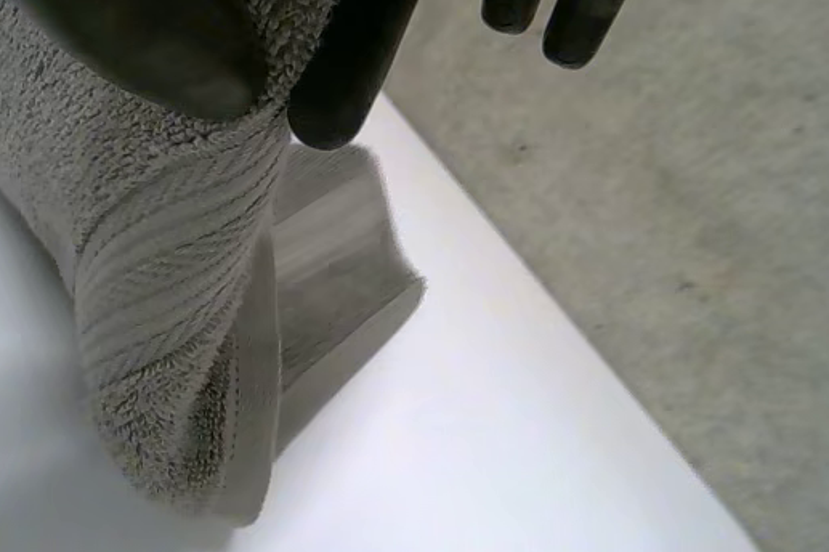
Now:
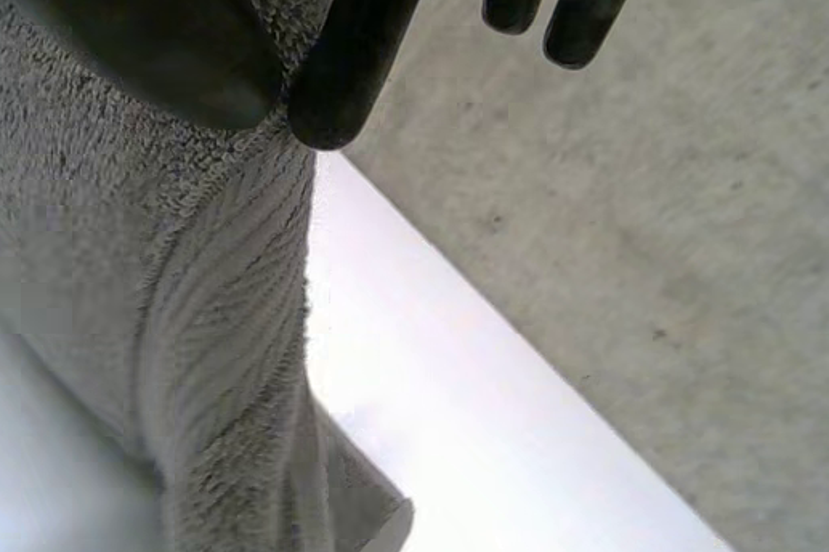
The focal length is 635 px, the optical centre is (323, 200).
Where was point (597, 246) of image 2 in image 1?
[630, 185]
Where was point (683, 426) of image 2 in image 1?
[699, 385]
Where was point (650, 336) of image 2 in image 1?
[676, 287]
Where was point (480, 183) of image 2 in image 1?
[508, 108]
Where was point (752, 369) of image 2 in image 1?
[785, 331]
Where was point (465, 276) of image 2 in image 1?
[480, 208]
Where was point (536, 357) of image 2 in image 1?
[549, 298]
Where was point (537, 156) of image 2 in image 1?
[577, 82]
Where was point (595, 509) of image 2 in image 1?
[606, 459]
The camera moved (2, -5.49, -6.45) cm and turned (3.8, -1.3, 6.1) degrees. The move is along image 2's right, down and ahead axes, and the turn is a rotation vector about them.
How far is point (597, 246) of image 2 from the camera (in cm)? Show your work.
In image 1: (630, 185)
Lens distortion: small
With the camera's turn undone = (630, 185) rotated by (-3.8, 1.3, -6.1) degrees = (646, 193)
Parallax in y = 193 − 246 = -53 px
Pixels from centre = 193 − 200 = -7 px
Depth = (focal length × move down − pixels from centre × move ahead) / parallax = (635 × (-5.49) − (-7) × (-6.45)) / (-53) = (-3486.15 − 45.15) / (-53) = -3531.3 / (-53) = 66.6 cm
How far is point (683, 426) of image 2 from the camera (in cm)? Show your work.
In image 1: (699, 385)
Lens distortion: small
With the camera's turn undone = (699, 385) rotated by (-3.8, 1.3, -6.1) degrees = (747, 391)
Parallax in x = 747 − 683 = 64 px
Pixels from centre = 747 − 323 = 424 px
Depth = (focal length × move right − pixels from centre × move ahead) / parallax = (635 × 2 − 424 × (-6.45)) / 64 = (1270 − (-2734.8)) / 64 = 4004.8 / 64 = 62.6 cm
